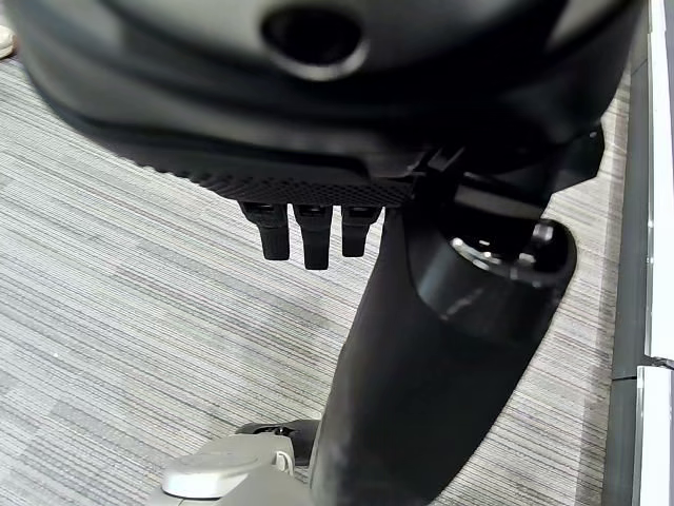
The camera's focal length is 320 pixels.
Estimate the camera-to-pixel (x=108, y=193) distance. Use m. Around 0.681 meters.
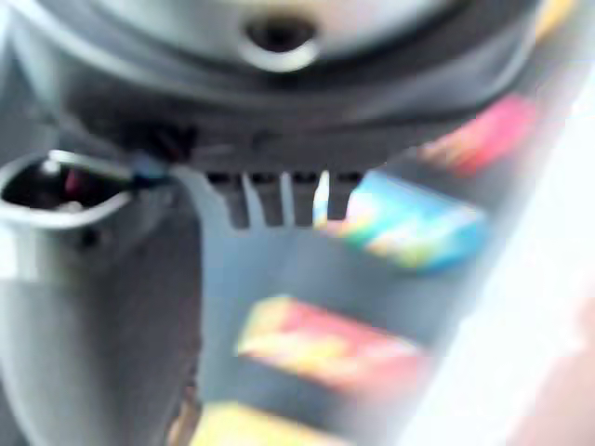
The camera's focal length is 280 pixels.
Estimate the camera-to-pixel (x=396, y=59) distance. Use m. Around 0.048 meters.
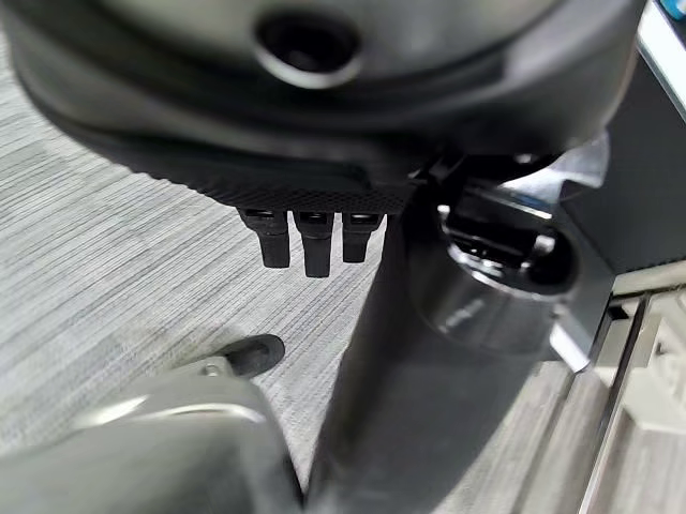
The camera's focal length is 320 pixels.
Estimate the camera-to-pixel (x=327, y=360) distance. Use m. Around 0.665 meters.
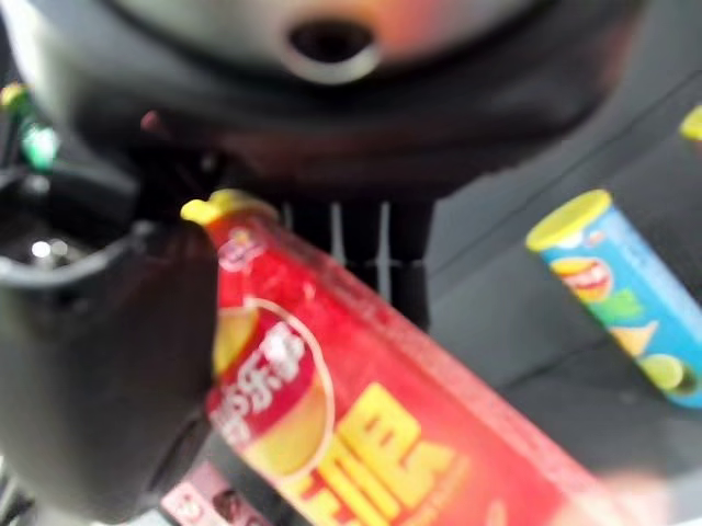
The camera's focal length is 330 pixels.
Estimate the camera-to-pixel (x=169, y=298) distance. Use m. Around 0.058 meters.
